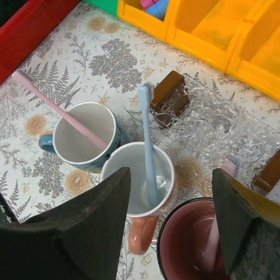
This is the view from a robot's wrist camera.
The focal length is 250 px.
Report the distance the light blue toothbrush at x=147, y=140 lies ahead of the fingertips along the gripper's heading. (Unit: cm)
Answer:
Around 9 cm forward.
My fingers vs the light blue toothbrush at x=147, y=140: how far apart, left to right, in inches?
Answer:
About 1 in to the left, I think.
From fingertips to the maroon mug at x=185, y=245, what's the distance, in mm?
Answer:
The maroon mug at x=185, y=245 is 131 mm away.
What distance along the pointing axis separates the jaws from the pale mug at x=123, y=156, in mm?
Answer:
I'd say 92 mm.
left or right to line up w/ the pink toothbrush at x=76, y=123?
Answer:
Should be left.
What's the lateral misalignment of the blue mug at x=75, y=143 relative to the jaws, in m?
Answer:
About 0.13 m to the left.
